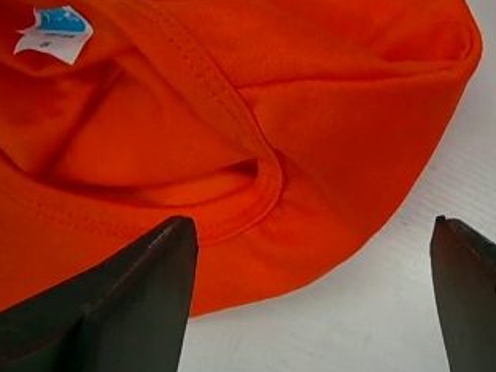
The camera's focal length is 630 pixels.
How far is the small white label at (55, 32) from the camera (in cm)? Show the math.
Actual span ≈ 1.7 cm
Edges: (51, 55), (60, 7)
Span in pixels = √((60 − 51)² + (55 − 7)²) = 49 px
Distance from the camera = focal length × actual span ÷ span in pixels = 630 × 1.7 ÷ 49 = 21.9 cm
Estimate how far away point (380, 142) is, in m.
0.202
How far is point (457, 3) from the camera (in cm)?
20.9
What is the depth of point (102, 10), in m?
0.200
